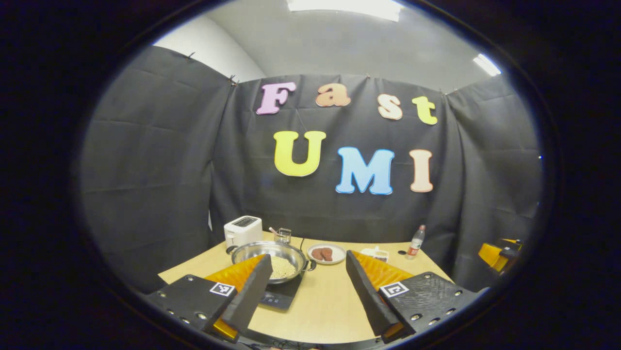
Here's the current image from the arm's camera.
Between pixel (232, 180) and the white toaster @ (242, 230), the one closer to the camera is the white toaster @ (242, 230).
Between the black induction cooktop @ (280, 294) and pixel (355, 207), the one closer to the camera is the black induction cooktop @ (280, 294).
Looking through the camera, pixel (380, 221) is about 92.0 cm away.
